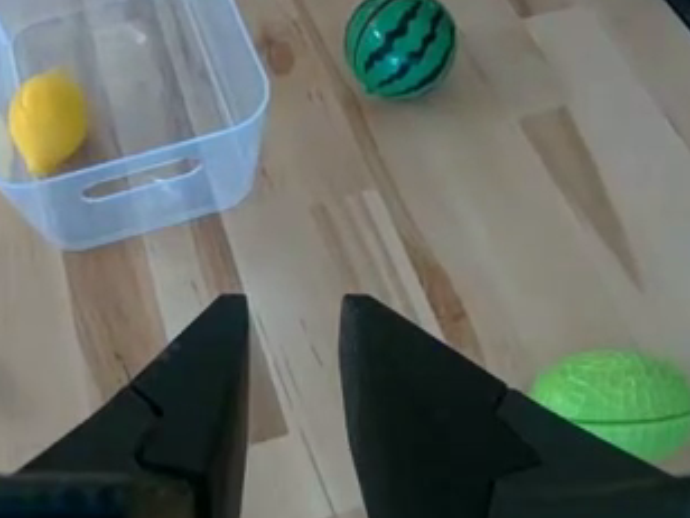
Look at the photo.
> Using clock directions with 12 straight ahead, is the yellow lemon nearer 3 o'clock or 9 o'clock for someone behind the camera facing the same way?
A) 3 o'clock
B) 9 o'clock
B
> From the camera's view, a person staring at the yellow lemon hears 'look at the striped watermelon'. Which way do they turn, right or left?
A) right
B) left
A
> If a scanner read this picture from top to bottom, which of the yellow lemon or the striped watermelon would get scanned last?
A) the striped watermelon
B) the yellow lemon
B
